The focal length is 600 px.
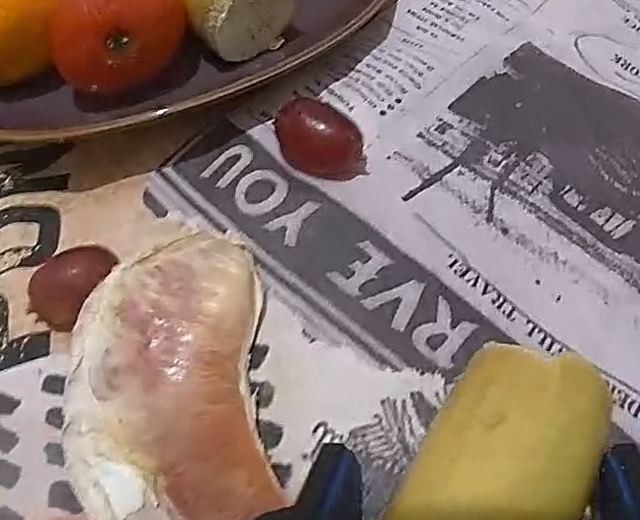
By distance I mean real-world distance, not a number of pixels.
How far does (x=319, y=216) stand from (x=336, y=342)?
4.0 cm

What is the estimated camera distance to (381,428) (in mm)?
129

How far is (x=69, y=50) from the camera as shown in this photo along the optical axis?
0.17m

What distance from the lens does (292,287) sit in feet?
0.51

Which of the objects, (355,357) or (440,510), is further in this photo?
(355,357)

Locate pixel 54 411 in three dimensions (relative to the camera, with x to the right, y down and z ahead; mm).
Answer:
(-72, 37, 144)

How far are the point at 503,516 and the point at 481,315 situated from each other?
66mm

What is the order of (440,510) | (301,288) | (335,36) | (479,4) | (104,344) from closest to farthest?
(440,510) < (104,344) < (301,288) < (335,36) < (479,4)

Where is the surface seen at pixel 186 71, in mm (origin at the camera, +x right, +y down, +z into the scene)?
(-50, -66, 206)

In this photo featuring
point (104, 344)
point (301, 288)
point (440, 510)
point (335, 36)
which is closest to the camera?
point (440, 510)

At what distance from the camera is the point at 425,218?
16.6 cm

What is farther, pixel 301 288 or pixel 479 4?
pixel 479 4

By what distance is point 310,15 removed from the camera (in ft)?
0.73

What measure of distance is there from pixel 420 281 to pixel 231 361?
0.170 feet

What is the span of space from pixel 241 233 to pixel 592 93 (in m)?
0.13

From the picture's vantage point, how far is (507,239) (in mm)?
162

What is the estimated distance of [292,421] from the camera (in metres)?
0.13

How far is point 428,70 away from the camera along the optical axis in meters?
0.20

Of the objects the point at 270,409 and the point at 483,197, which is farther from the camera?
the point at 483,197

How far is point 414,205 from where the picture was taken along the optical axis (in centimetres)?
16.9

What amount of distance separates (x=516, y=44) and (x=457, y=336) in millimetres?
128

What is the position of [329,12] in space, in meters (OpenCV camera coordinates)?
(0.000, -0.094, 0.218)

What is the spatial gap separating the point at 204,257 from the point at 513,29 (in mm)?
150
